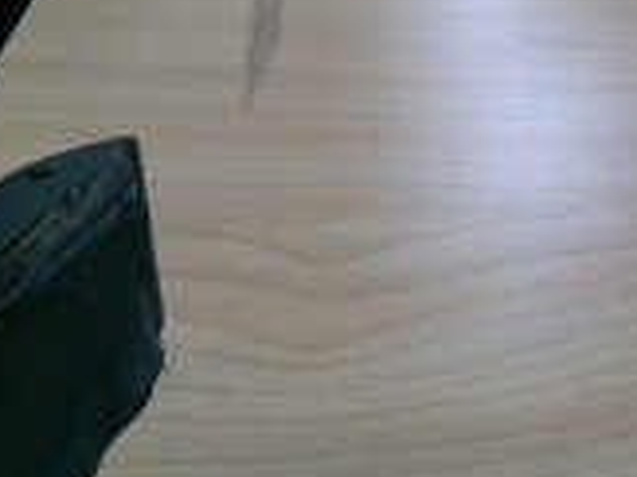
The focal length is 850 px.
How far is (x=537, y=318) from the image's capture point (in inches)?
7.08

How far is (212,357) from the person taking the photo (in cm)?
17.7

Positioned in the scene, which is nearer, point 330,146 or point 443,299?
point 443,299

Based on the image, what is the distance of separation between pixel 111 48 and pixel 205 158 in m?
0.069

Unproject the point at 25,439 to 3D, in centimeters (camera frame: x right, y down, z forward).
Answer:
(-2.3, 1.6, 7.8)

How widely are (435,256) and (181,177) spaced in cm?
6.8

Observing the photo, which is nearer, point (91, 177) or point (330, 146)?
point (91, 177)

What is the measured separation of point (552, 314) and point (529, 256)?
0.061 feet

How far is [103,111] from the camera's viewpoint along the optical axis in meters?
0.247

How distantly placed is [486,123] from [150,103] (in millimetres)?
95

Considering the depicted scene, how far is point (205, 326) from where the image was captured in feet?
0.601

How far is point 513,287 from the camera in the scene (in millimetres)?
188

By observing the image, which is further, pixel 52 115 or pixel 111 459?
pixel 52 115

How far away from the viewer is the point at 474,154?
0.226m

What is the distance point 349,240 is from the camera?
0.202 m

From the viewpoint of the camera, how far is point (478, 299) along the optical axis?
185 mm

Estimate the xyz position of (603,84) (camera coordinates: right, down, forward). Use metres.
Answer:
(0.090, -0.048, 0.254)

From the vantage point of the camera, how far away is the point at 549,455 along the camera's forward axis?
15.4 cm

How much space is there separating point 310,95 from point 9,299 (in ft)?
0.602

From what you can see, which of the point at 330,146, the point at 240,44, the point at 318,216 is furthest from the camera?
the point at 240,44

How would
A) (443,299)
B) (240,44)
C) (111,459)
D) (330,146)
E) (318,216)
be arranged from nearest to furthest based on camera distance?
(111,459) < (443,299) < (318,216) < (330,146) < (240,44)

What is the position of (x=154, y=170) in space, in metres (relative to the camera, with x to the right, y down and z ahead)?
(-0.040, -0.018, 0.225)

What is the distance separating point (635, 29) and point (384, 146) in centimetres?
11.8
